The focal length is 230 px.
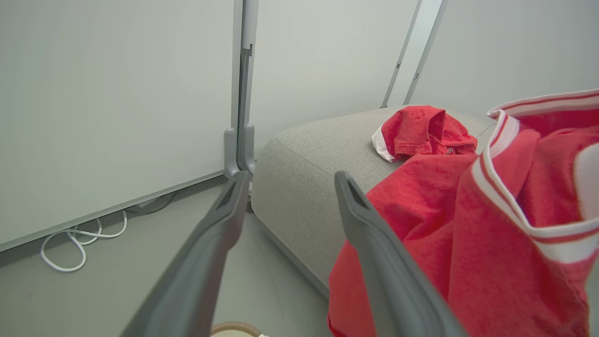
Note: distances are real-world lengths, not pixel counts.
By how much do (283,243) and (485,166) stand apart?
0.51 m

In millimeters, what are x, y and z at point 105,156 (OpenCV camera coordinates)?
(-480, -12, 546)

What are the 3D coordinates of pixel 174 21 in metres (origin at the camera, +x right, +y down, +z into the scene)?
(-0.297, -0.330, 0.524)

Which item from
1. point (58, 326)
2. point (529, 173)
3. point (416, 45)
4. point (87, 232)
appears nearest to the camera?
point (529, 173)

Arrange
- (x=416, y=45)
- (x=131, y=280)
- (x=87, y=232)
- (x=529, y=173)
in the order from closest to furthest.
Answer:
(x=529, y=173) < (x=131, y=280) < (x=87, y=232) < (x=416, y=45)

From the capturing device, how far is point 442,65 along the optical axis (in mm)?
1245

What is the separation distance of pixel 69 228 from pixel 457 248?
877mm

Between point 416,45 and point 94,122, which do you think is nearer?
point 94,122

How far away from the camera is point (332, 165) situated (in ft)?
1.46

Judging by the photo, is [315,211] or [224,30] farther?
[224,30]

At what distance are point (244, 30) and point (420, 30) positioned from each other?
1094mm

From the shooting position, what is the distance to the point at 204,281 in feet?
0.20

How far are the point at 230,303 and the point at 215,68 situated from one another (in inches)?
24.25

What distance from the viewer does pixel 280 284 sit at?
1.920 feet

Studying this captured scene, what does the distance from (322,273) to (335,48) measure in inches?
34.16

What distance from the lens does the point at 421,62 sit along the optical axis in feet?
4.31

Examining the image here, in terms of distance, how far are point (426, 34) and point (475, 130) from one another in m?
0.81

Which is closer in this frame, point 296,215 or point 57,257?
point 296,215

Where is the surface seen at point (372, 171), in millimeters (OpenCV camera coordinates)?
(134, 19, 426)

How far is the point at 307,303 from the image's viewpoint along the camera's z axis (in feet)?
1.82

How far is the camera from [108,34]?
449 millimetres

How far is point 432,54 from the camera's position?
127.0 centimetres

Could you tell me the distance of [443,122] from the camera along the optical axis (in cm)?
41.5
